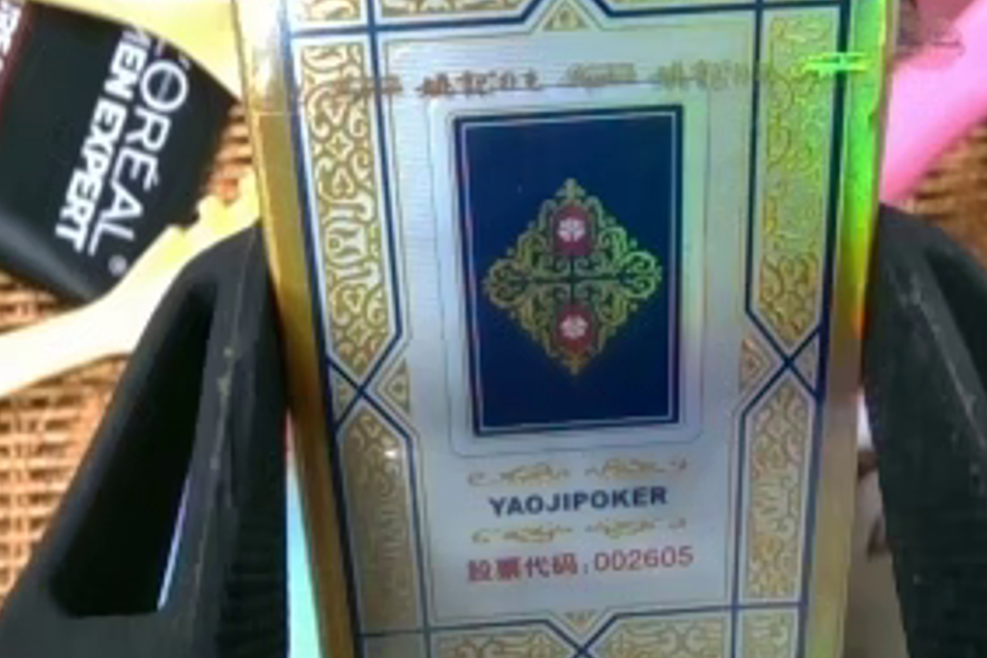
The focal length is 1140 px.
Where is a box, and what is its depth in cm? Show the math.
Pixel: (568, 29)
Endpoints: (277, 292), (867, 256)
Span in pixels = sqrt((867 - 277)^2 + (292 - 256)^2) = 591 px
Actual span ≈ 5.6 cm
Depth = focal length * actual span / span in pixels = 1140 * 5.6 / 591 = 10.8 cm
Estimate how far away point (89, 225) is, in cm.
24.2
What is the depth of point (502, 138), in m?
0.102
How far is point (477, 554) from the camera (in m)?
0.120
